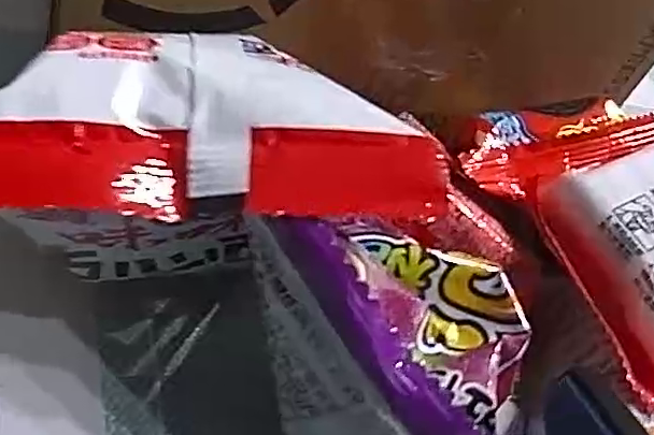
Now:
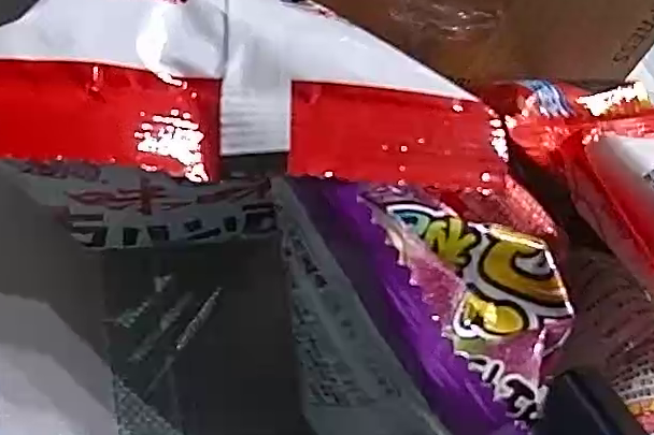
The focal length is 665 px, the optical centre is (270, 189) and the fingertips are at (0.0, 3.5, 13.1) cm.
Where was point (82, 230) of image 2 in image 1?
[78, 265]
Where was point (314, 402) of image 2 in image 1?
[289, 412]
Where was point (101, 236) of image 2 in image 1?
[96, 270]
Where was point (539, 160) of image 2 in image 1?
[495, 190]
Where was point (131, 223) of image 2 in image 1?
[121, 258]
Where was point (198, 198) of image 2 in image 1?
[177, 234]
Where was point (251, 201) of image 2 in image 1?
[227, 234]
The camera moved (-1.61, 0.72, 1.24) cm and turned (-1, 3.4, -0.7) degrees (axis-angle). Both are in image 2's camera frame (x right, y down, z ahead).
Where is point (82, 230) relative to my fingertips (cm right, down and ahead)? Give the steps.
Match in image 1: (78, 265)
Lens distortion: small
With the camera's turn undone = (78, 265) rotated by (1, -3.4, 0.7) degrees = (34, 252)
Parallax in x = 34 - 82 = -48 px
Pixels from centre = 34 - 270 = -236 px
Depth = (focal length * move right - pixels from centre * move ahead) / parallax = (665 * (-1.61) - (-236) * 1.24) / (-48) = (-1070.65 - (-292.64)) / (-48) = -778.01 / (-48) = 16.2 cm
Right of the camera = (x - centre x) * depth / focal length = (82 - 270) * 16.2 / 665 = -4.6 cm
Down from the camera = (y - centre y) * depth / focal length = (230 - 189) * 16.2 / 665 = 1.0 cm
Offset = (right, down, depth) - fingertips = (-4.6, 1.0, 16.2) - (0.0, 3.5, 13.1) = (-4.6, -2.5, 3.1) cm
Between the fingers? no
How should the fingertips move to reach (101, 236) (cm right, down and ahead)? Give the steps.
Match in image 1: (96, 270)
Lens distortion: small
With the camera's turn undone = (96, 270) rotated by (1, -3.4, 0.7) degrees = (53, 257)
Parallax in x = 53 - 101 = -48 px
Pixels from centre = 53 - 270 = -217 px
Depth = (focal length * move right - pixels from centre * move ahead) / parallax = (665 * (-1.61) - (-217) * 1.24) / (-48) = (-1070.65 - (-269.08)) / (-48) = -801.57 / (-48) = 16.7 cm
Right of the camera ≈ -4.4 cm
Down from the camera ≈ 1.2 cm
Offset = (right, down, depth) - fingertips = (-4.4, 1.2, 16.7) - (0.0, 3.5, 13.1) = (-4.4, -2.3, 3.6) cm
Between the fingers? no
